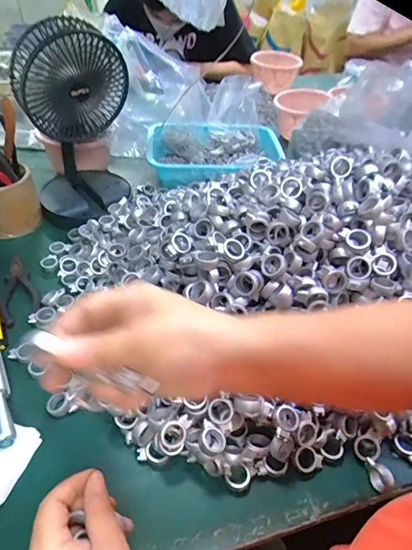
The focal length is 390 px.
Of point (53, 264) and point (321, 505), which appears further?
point (53, 264)

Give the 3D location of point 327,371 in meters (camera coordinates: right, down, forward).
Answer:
(0.081, 0.065, 0.263)

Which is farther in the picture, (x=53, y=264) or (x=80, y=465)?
(x=53, y=264)

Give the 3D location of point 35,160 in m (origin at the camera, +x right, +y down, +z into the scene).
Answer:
(-0.383, -0.255, 0.893)

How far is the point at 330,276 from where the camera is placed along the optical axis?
408 mm

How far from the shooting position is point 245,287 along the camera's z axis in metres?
0.431

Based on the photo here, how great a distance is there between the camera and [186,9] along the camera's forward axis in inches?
17.18

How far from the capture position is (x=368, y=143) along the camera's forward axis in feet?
2.090

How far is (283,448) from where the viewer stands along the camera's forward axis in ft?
1.246

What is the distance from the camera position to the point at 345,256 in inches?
16.58

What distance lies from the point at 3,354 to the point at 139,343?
0.329 meters

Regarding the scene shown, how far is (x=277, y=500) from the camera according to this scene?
0.374 m

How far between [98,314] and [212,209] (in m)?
0.241

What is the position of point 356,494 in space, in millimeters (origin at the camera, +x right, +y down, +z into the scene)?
(145, 211, 374)

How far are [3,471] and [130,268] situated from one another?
0.849 ft

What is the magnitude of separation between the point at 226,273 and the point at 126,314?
0.202 meters

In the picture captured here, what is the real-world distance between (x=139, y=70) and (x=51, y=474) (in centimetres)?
92.7

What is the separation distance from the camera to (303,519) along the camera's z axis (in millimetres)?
362

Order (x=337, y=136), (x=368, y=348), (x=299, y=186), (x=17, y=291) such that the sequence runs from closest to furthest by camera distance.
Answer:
(x=368, y=348) → (x=299, y=186) → (x=17, y=291) → (x=337, y=136)

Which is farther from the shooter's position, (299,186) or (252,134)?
(252,134)

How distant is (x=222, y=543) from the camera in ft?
1.131

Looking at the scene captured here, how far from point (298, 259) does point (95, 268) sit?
0.302 meters

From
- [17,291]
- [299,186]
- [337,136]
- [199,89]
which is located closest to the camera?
[299,186]
